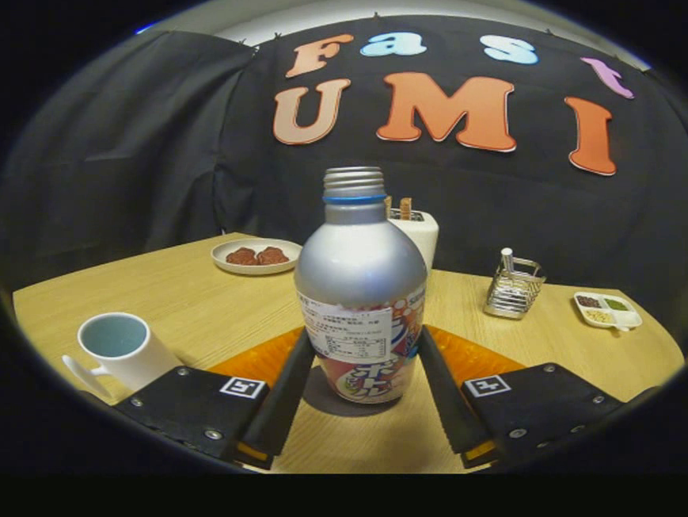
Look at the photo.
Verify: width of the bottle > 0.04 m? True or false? true
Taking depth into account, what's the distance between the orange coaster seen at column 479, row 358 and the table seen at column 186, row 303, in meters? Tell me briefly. Looks like 0.432 m.
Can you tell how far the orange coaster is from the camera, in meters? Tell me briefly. The camera is 0.101 m from the orange coaster.
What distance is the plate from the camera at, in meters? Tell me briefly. Looks like 0.488 m.
